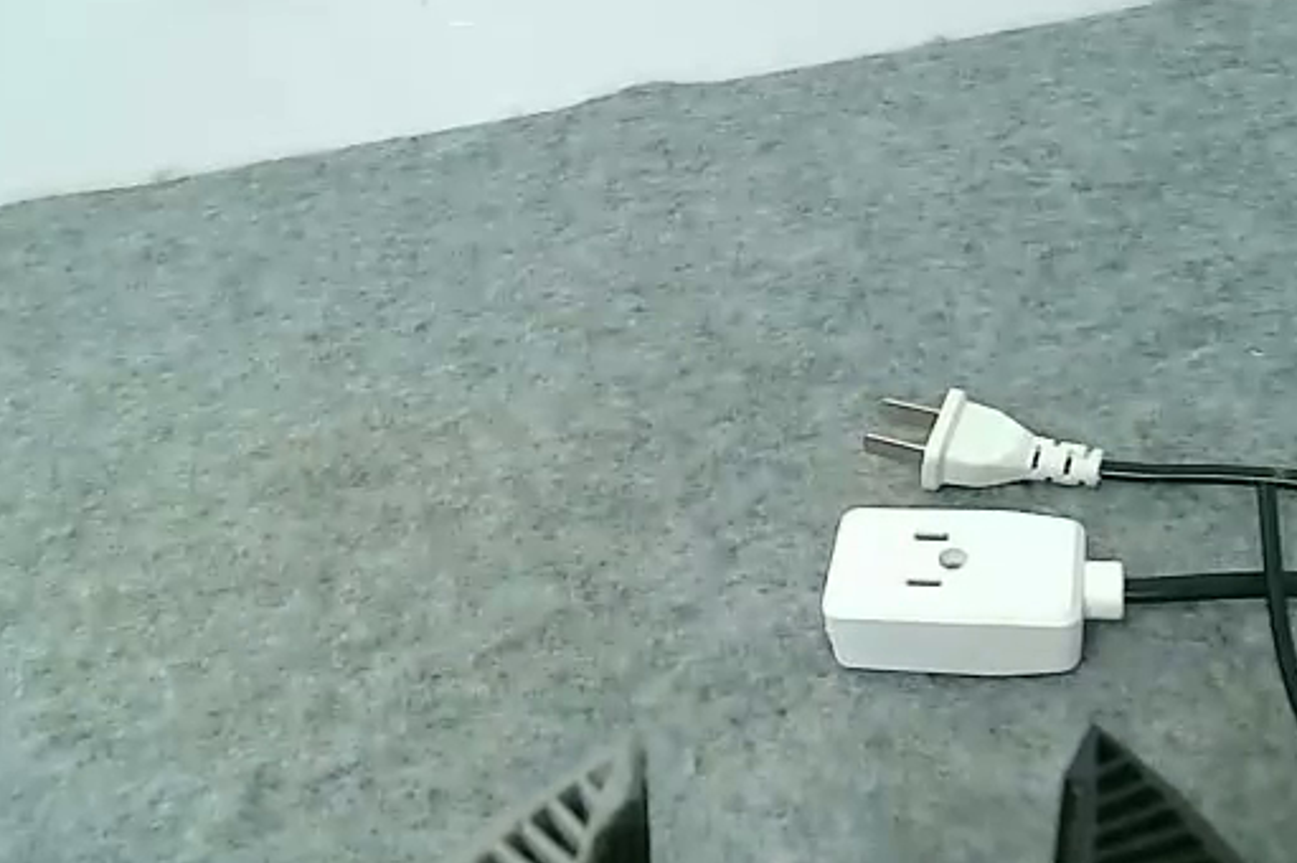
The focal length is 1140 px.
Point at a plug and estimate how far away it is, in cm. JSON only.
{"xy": [970, 592], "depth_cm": 22.4}
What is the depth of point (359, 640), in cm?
27.2
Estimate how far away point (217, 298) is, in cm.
38.8
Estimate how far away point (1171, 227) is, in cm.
31.6
